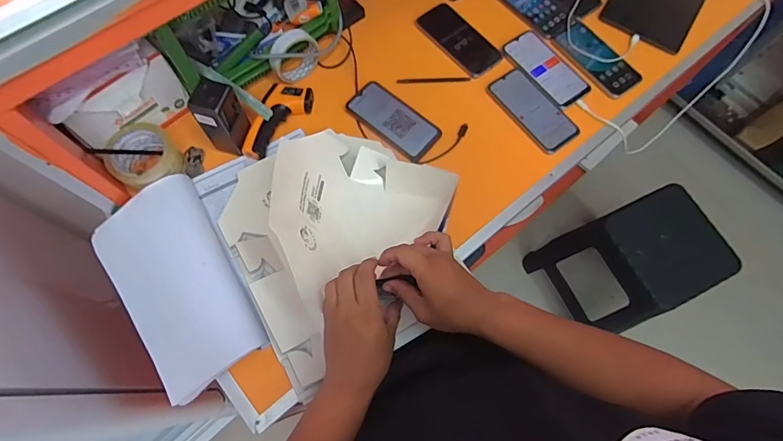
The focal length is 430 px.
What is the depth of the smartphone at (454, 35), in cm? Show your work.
Edges: (428, 10), (490, 67)
True size across the view ≈ 16.0 cm
Apparent size = √((490 − 428)² + (67 − 10)²) = 84 px
Distance = focal length × true size ÷ apparent size = 430 × 16.0 ÷ 84 = 81.9 cm
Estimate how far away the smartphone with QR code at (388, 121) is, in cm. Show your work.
Edges: (357, 94), (429, 149)
True size across the view ≈ 15.8 cm
Apparent size = √((429 − 357)² + (149 − 94)²) = 91 px
Distance = focal length × true size ÷ apparent size = 430 × 15.8 ÷ 91 = 74.7 cm
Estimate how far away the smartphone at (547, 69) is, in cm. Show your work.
Edges: (515, 38), (577, 99)
True size across the view ≈ 16.1 cm
Apparent size = √((577 − 515)² + (99 − 38)²) = 87 px
Distance = focal length × true size ÷ apparent size = 430 × 16.1 ÷ 87 = 79.6 cm
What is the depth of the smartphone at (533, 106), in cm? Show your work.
Edges: (501, 77), (565, 143)
True size across the view ≈ 16.4 cm
Apparent size = √((565 − 501)² + (143 − 77)²) = 92 px
Distance = focal length × true size ÷ apparent size = 430 × 16.4 ÷ 92 = 76.7 cm
